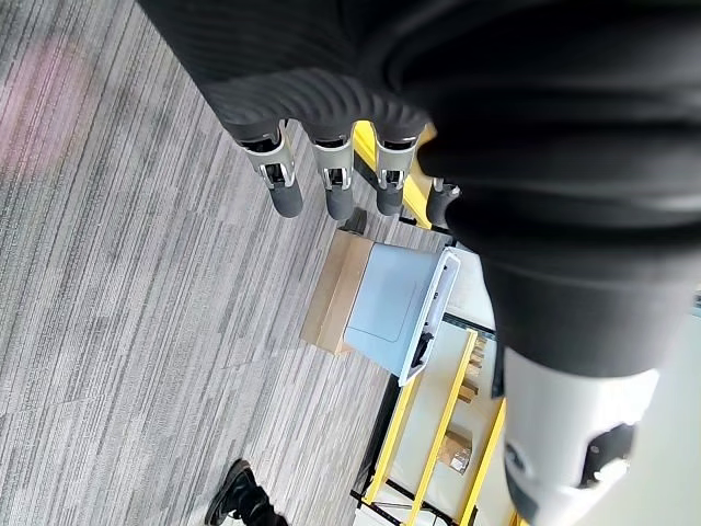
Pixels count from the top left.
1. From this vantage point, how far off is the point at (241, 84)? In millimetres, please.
I'd say 77 millimetres.
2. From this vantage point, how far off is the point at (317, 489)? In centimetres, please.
Approximately 178.3 centimetres.
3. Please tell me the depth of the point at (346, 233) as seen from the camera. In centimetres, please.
It's about 98.5 centimetres away.
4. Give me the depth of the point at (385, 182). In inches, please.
Roughly 6.6 inches.
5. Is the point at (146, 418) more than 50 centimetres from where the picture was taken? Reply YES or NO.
YES
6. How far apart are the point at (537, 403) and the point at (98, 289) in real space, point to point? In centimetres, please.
The distance is about 63.8 centimetres.
